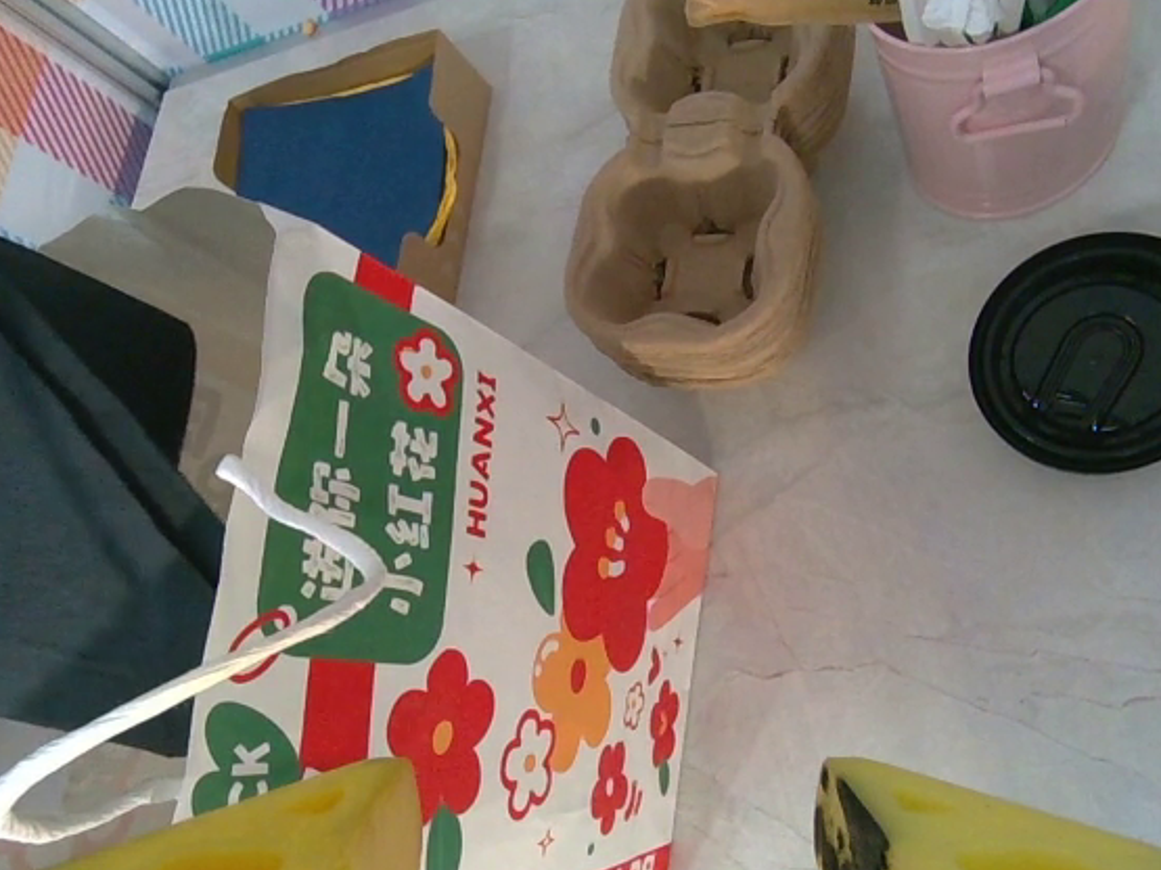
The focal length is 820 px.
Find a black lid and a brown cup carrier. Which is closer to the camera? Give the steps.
Black lid: pixel (1107, 346), depth ≈ 32.1 cm
Brown cup carrier: pixel (693, 247), depth ≈ 39.9 cm
Depths: 32.1 < 39.9
Answer: black lid
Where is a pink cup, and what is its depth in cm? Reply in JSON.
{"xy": [1011, 122], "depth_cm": 31.6}
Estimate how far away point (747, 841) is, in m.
0.36
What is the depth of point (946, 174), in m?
0.37
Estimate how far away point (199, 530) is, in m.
0.18
